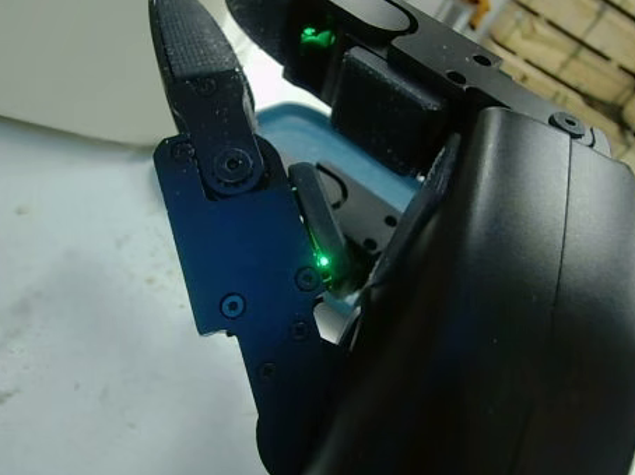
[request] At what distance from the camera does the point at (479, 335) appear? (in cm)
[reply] Approx. 5.4 cm.
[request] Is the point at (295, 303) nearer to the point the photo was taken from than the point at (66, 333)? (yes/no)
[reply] Yes.
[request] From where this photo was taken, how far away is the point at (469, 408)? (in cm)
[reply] Approx. 5.2 cm.
